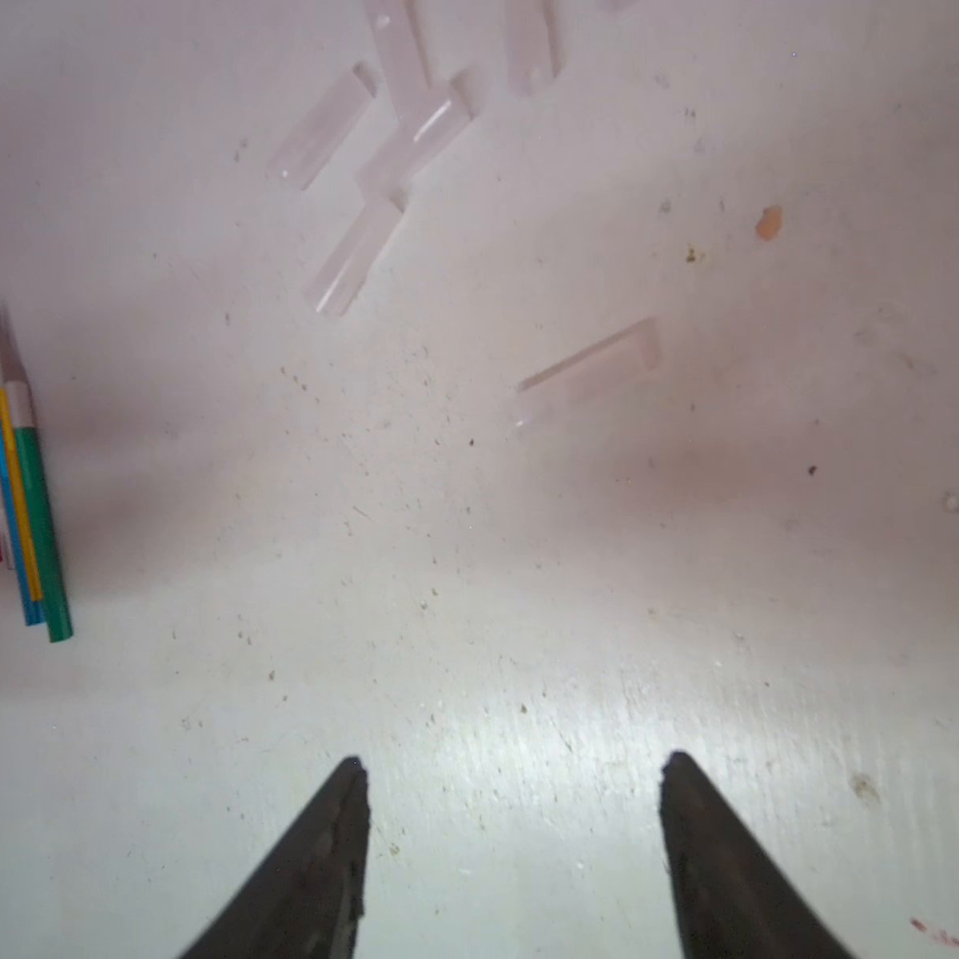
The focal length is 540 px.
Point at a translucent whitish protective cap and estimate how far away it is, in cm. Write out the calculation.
Location: (324, 128)
Edge pixels: (283, 180), (361, 78)
Span in pixels = sqrt((361 - 283)^2 + (180 - 78)^2) = 128 px
Physical span: about 4.2 cm
Depth = focal length * physical span / span in pixels = 540 * 4.2 / 128 = 17.7 cm
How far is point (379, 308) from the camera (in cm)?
18.2
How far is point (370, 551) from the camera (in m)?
0.189
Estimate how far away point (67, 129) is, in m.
0.231
